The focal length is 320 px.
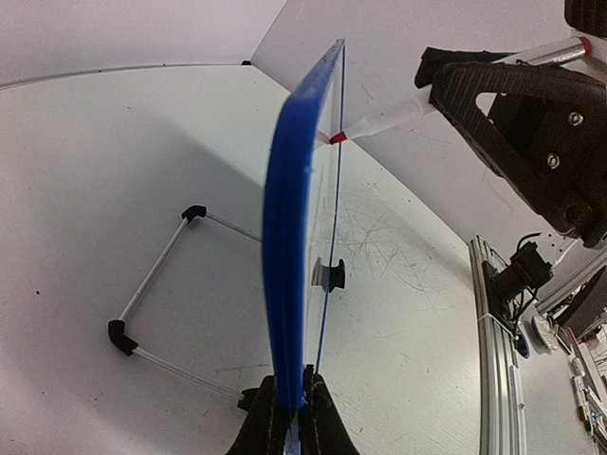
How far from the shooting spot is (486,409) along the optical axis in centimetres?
33.0

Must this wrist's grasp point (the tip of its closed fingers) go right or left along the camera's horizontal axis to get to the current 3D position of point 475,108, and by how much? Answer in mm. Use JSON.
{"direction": "right", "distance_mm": 65}

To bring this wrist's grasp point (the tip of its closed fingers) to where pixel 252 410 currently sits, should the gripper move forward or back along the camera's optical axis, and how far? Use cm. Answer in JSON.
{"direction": "back", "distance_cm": 2.3}

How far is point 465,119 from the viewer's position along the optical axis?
0.103 meters

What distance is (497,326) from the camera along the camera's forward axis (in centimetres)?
48.7

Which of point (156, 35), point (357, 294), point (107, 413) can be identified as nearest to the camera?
point (107, 413)

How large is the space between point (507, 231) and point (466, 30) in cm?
49.7

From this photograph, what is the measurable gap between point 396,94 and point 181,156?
54.3 centimetres

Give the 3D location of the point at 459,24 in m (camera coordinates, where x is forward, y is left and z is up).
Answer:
(0.563, -0.365, 0.440)

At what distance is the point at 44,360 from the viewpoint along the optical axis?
0.143 m

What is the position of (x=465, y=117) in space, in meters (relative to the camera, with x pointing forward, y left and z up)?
(0.103, -0.062, 0.038)

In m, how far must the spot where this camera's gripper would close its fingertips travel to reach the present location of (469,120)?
0.109

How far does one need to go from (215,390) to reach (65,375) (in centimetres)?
10.2

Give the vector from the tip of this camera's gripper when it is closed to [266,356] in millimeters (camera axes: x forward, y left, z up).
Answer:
(147, 24, -55)

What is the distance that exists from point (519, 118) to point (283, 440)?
0.157m

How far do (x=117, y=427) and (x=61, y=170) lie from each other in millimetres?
226

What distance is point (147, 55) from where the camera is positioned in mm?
482

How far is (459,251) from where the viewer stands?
65.3cm

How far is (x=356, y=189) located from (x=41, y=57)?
0.541m

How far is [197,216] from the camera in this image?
30.5cm

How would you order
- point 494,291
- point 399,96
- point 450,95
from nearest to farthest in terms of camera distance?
1. point 450,95
2. point 494,291
3. point 399,96

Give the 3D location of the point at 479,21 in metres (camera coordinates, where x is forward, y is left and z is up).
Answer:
(0.540, -0.407, 0.444)

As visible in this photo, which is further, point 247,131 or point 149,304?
point 247,131

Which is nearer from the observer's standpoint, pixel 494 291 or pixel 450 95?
pixel 450 95

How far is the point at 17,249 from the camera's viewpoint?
6.88 inches

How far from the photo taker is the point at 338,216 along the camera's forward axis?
45.6 centimetres

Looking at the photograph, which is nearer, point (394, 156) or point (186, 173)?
point (186, 173)
